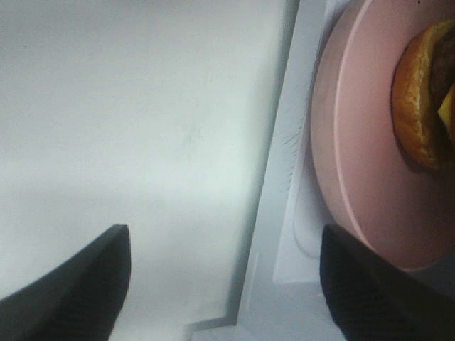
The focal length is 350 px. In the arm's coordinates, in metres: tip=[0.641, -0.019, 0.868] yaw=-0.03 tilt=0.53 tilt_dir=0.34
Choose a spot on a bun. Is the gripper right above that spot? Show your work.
Bun: at (419, 128)
Where the gripper would land: (132, 176)
Error right in the picture ~ 0.185 m
Error up in the picture ~ 0.030 m
Picture right, in the arm's axes = (cos(yaw), sin(yaw)) = (cos(-0.03), sin(-0.03)) = (1.000, -0.030)
Picture up, in the arm's axes = (-sin(yaw), cos(yaw)) = (0.030, 1.000)
Move = error right * picture right + error up * picture up = 0.185 * (1.000, -0.030) + 0.030 * (0.030, 1.000) = (0.186, 0.024) m
New position = tip + move = (0.641, -0.019) + (0.186, 0.024) = (0.827, 0.005) m
Distance to move = sqrt(0.186**2 + 0.024**2) = 0.188 m
Lined up (within 0.02 m)? 0.188 >= 0.02, so no
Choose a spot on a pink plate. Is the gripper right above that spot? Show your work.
Pink plate: at (395, 205)
Where the gripper would land: (132, 176)
Error right in the picture ~ 0.190 m
Error up in the picture ~ -0.032 m
Picture right, in the arm's axes = (cos(yaw), sin(yaw)) = (cos(-0.03), sin(-0.03)) = (1.000, -0.030)
Picture up, in the arm's axes = (-sin(yaw), cos(yaw)) = (0.030, 1.000)
Move = error right * picture right + error up * picture up = 0.190 * (1.000, -0.030) + (-0.032) * (0.030, 1.000) = (0.189, -0.038) m
New position = tip + move = (0.641, -0.019) + (0.189, -0.038) = (0.830, -0.057) m
Distance to move = sqrt(0.189**2 + (-0.038)**2) = 0.193 m
Lined up (within 0.02 m)? 0.193 >= 0.02, so no
